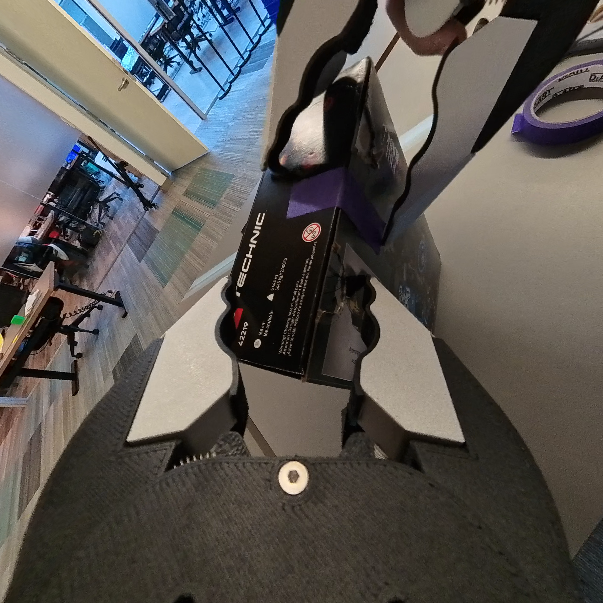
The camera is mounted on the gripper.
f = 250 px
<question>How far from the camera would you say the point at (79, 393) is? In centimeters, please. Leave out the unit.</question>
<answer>272.9</answer>
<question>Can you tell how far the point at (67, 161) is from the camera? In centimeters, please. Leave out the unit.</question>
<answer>422.7</answer>
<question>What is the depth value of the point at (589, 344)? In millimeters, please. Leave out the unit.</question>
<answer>243</answer>
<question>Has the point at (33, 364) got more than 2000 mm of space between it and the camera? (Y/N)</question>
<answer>Y.</answer>
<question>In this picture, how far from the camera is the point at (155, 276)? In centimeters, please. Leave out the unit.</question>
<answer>266.8</answer>
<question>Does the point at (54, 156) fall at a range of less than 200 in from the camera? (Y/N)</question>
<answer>Y.</answer>
